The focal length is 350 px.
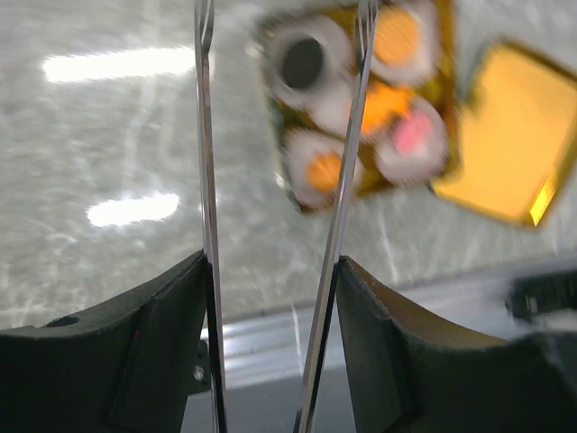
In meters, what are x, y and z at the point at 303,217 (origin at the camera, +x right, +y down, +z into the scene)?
(0.017, -0.001, 0.385)

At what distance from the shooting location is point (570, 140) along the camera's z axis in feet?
1.37

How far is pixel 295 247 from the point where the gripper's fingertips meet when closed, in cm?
24.5

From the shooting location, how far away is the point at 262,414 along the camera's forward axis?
0.45 meters

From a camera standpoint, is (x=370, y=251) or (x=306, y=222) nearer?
(x=306, y=222)

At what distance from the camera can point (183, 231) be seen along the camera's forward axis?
364 millimetres

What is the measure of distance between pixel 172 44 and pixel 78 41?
77 mm

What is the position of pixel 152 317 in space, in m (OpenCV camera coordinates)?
(-0.033, 0.024, 0.086)

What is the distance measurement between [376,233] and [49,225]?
340mm

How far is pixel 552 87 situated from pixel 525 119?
0.04 meters

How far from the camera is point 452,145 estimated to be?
0.36 metres

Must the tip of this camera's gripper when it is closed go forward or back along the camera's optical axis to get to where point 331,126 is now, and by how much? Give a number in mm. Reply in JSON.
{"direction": "forward", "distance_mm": 184}

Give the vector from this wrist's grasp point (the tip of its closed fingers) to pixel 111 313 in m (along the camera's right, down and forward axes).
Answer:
(-0.035, 0.004, -0.068)

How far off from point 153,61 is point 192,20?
0.164 feet

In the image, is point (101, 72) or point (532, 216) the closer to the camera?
point (101, 72)

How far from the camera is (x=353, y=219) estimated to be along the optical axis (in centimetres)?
39.7

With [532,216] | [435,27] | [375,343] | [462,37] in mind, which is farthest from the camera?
[532,216]

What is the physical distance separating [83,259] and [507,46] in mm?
491

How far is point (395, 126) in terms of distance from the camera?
0.34m

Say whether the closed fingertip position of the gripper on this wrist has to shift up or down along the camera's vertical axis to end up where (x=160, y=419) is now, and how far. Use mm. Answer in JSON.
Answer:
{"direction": "down", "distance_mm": 36}

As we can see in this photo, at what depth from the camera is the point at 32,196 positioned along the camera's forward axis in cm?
32.6

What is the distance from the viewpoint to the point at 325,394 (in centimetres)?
46.3

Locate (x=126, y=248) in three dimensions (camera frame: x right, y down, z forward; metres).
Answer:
(-0.163, 0.030, 0.357)

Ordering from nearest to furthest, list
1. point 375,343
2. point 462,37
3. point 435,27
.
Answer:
1. point 375,343
2. point 435,27
3. point 462,37

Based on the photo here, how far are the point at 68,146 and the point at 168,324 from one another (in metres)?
0.29

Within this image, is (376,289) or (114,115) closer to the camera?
(376,289)

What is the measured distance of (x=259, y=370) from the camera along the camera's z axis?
43.1 cm
